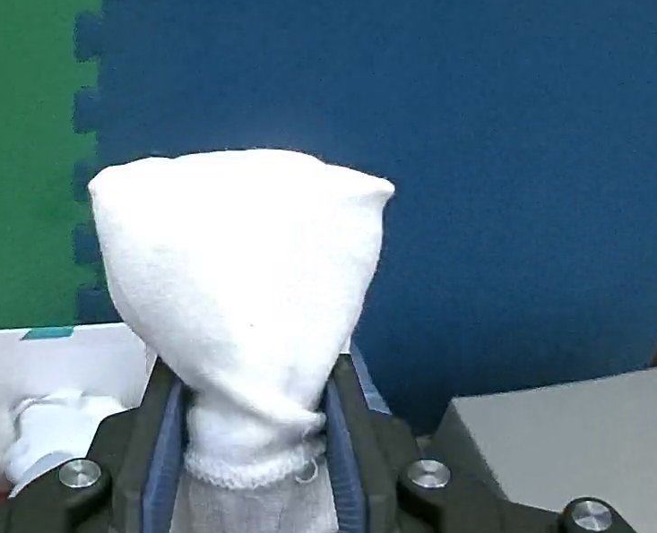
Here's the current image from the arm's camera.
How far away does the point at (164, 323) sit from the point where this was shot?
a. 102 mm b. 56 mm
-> a
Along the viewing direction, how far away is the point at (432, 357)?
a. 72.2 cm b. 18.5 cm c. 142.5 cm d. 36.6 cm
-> a
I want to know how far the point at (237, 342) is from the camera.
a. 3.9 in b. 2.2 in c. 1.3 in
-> a
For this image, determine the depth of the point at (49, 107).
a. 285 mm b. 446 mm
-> b
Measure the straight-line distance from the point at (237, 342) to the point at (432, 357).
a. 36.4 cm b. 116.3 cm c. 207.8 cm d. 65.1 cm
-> d
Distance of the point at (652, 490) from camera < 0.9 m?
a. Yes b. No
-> a
